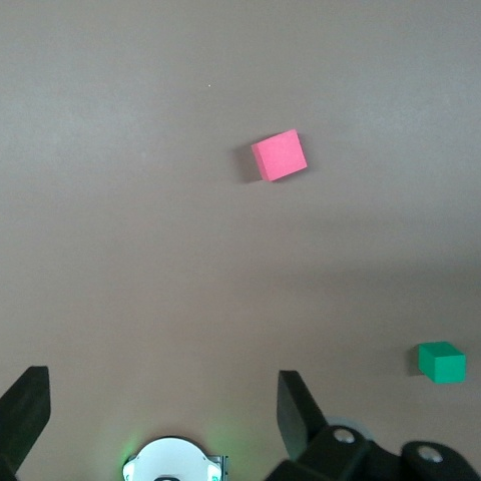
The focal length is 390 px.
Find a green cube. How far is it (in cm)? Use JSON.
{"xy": [441, 361], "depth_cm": 64.1}
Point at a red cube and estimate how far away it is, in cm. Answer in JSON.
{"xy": [280, 156], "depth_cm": 57.0}
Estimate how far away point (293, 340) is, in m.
0.692
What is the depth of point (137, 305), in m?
0.686
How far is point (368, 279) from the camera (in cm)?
66.5
